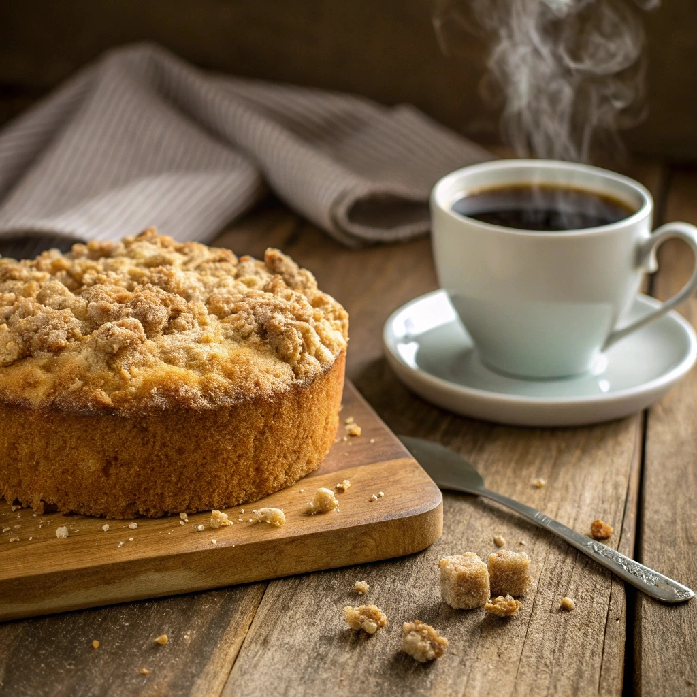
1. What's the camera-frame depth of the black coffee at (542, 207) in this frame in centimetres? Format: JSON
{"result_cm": 57.3}
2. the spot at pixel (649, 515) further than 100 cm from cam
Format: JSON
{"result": false}
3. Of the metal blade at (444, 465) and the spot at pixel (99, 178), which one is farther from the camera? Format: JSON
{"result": "spot at pixel (99, 178)"}
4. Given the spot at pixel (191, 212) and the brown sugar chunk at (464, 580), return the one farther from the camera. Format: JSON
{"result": "spot at pixel (191, 212)"}
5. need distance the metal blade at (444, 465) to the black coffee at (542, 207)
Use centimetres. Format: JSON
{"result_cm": 13.5}
